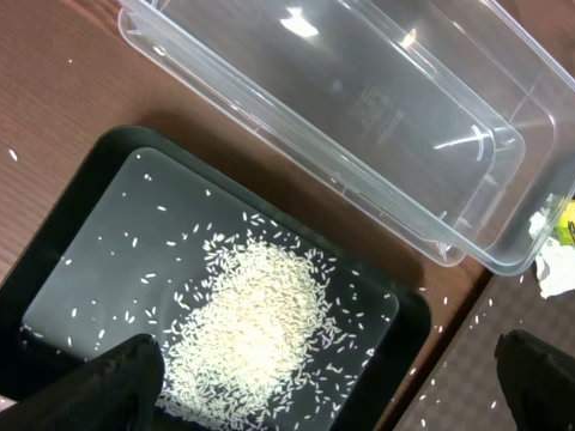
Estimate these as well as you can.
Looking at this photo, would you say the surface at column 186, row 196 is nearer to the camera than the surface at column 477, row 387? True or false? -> True.
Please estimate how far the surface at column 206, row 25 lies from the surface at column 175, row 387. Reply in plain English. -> Straight line: 10.7 in.
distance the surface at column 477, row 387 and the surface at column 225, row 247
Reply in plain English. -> About 10.3 in apart.
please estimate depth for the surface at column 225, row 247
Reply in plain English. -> I'd estimate 11.9 in.
